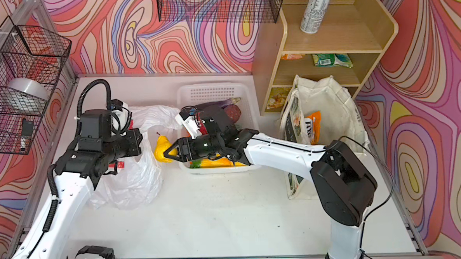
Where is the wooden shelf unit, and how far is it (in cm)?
(281, 53), 86.4 cm
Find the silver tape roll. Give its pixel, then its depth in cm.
(31, 86), 74.9 cm
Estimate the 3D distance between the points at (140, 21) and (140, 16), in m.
0.03
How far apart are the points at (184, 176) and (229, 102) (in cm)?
32.1
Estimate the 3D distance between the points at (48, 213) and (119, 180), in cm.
28.4
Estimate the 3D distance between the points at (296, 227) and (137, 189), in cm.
48.1
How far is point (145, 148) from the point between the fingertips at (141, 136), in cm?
4.2
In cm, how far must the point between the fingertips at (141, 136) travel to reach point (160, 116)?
8.1
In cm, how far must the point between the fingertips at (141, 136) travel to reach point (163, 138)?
8.3
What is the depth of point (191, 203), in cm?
88.1
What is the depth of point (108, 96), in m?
0.67
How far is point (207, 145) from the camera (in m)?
0.76
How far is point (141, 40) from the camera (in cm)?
115.5
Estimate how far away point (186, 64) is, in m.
1.25
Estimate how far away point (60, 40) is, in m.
0.87
